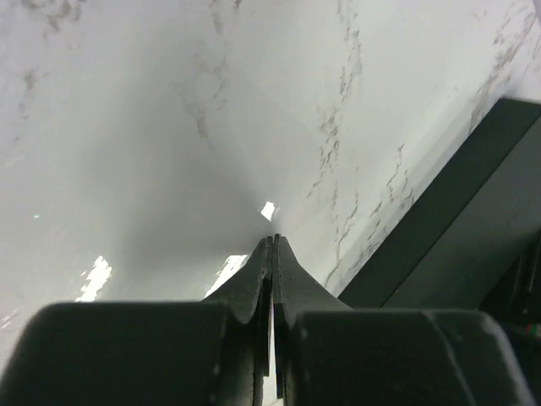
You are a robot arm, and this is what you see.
how far is the spot at column 138, row 250 from the spot at column 268, row 297 in real life
Answer in centimeters. Answer in a sentence. Answer: From the spot at column 268, row 297 to the spot at column 138, row 250 it is 6.2 cm.
Compute the depth of the spot at column 138, row 250 in camera coordinates. Answer in centimeters. Answer in a sentence. Answer: Seen from the camera, the spot at column 138, row 250 lies at a depth of 12.5 cm.
Which one is more in the foreground, the spot at column 231, row 183 or the spot at column 7, row 203? Answer in a sentence. Answer: For the spot at column 231, row 183 versus the spot at column 7, row 203, closer to the camera is the spot at column 7, row 203.
Given 17 cm, is the spot at column 268, row 297 nearer the camera than that? Yes or no? Answer: yes
How far into the scene is the spot at column 210, row 60, counting from the camera? Answer in centimeters. Answer in a sentence. Answer: The scene depth at the spot at column 210, row 60 is 10.9 cm.
what depth is the spot at column 112, row 96 at
Answer in centimeters. Answer in a sentence. Answer: The spot at column 112, row 96 appears at a camera distance of 10.0 cm.
The spot at column 121, row 139 is how far from the camera? Answer in centimeters. Answer in a sentence. Answer: The camera is separated from the spot at column 121, row 139 by 10.6 cm.
